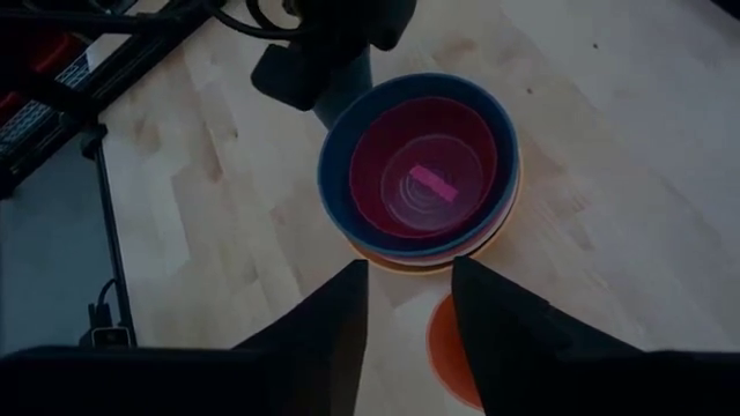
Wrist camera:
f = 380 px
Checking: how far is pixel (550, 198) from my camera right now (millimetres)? 345 millimeters
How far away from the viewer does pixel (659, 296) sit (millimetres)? 295 millimeters
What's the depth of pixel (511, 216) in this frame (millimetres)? 354 millimeters
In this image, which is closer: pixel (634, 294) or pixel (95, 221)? pixel (634, 294)
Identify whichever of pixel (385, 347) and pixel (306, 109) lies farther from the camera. pixel (385, 347)
